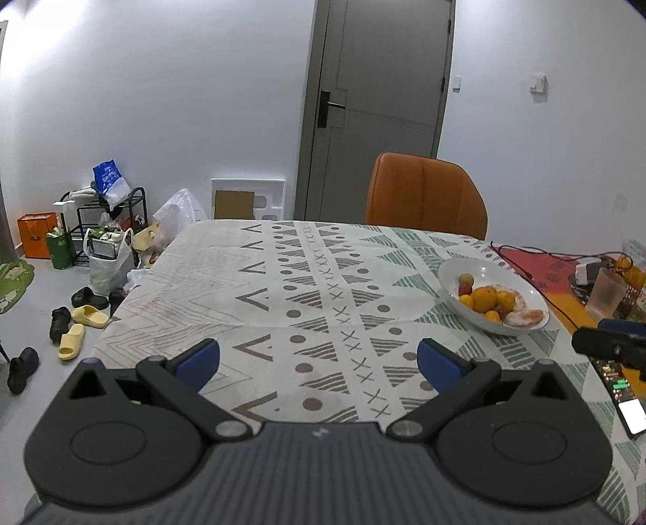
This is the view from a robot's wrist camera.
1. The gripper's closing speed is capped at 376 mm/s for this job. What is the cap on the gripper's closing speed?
The gripper's closing speed is capped at 376 mm/s.
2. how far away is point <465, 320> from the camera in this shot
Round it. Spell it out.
Forty centimetres
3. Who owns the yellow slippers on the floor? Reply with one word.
Unknown
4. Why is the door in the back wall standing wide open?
The door in the back wall is actually closed.
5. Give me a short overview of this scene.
A table with a patterned cover fills the middle of a room with pale walls, and a dish of fruit sits on it. A brown chair stands on the far side in front of a grey door. Shoes, bags and a small black rack are on the left, and the dark parts of a gripper show at the bottom.
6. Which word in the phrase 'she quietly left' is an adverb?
The word 'quietly'
